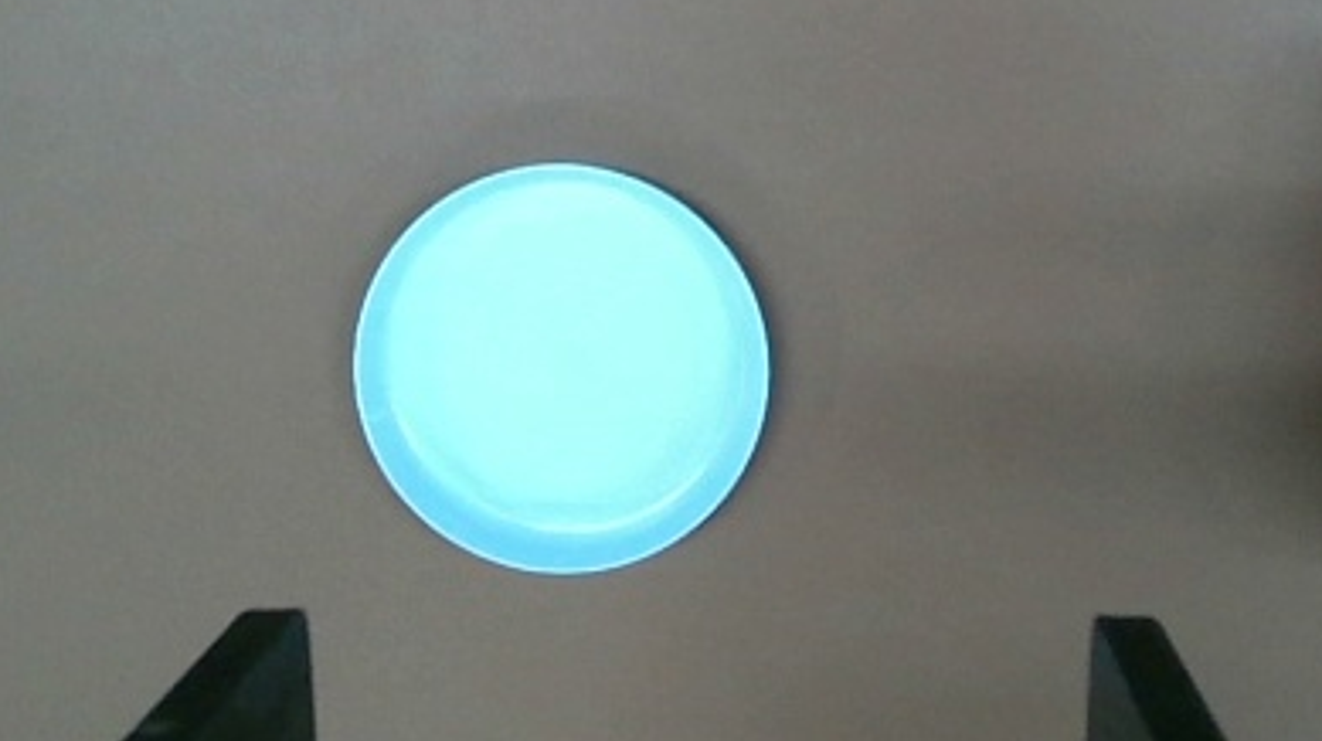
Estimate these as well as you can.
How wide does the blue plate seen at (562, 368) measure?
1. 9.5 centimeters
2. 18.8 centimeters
2. 18.8 centimeters

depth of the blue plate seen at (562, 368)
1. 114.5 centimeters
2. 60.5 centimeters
2. 60.5 centimeters

